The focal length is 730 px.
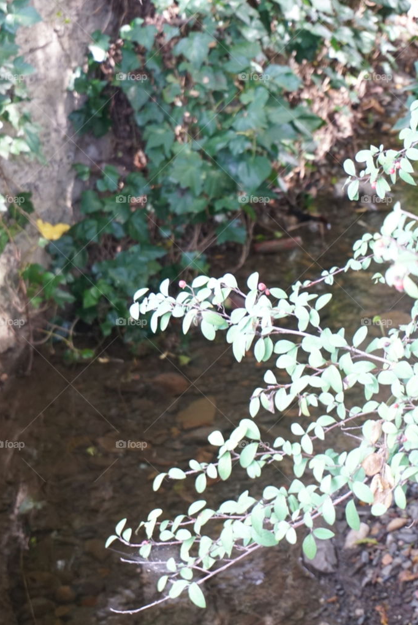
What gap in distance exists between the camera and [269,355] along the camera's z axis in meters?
1.05

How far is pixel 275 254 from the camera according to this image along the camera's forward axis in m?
4.00

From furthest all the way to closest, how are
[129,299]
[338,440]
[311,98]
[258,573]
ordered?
[311,98]
[129,299]
[338,440]
[258,573]

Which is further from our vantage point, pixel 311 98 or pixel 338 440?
pixel 311 98

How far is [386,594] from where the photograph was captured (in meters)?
2.08

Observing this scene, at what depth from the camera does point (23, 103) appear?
3045 millimetres

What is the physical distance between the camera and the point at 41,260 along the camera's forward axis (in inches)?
131

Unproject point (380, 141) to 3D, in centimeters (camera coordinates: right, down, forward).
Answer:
(113, -112, 474)

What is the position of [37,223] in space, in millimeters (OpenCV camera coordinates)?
(-770, -399, 3268)

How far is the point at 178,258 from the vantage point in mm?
3645

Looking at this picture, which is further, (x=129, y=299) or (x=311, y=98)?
(x=311, y=98)

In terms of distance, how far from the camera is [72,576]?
2.33 m

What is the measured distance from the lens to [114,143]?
3487 mm

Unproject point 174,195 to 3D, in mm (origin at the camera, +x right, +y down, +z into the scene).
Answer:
(-158, -536, 3313)

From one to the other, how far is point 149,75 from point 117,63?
0.17 meters

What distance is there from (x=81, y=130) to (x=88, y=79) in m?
0.23

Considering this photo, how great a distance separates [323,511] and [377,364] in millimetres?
1849

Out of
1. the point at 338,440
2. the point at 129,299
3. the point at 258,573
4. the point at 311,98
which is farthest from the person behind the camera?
the point at 311,98

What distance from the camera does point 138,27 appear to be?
3.18 metres

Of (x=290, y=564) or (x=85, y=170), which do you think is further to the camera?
(x=85, y=170)

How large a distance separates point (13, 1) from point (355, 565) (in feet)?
7.72

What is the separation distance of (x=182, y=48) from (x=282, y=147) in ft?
2.19

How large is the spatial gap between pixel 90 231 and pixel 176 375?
74cm
